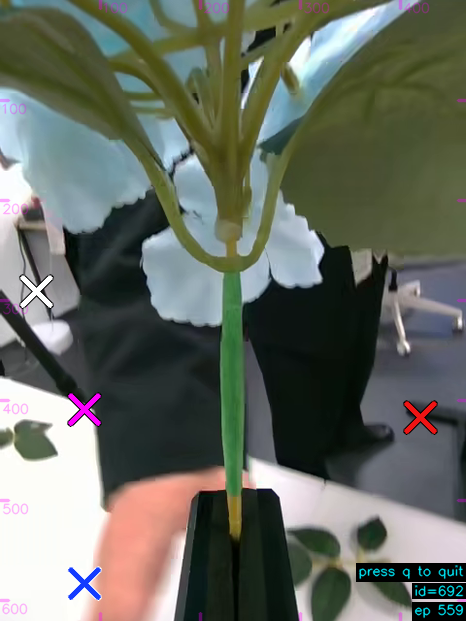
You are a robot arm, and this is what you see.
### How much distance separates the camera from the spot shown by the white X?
About 2.48 m

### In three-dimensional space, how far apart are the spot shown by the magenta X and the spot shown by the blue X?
About 0.28 m

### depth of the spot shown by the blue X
About 0.38 m

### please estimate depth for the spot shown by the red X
About 1.51 m

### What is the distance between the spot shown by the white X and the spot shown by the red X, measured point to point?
About 2.31 m

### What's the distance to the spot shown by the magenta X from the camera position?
About 0.62 m

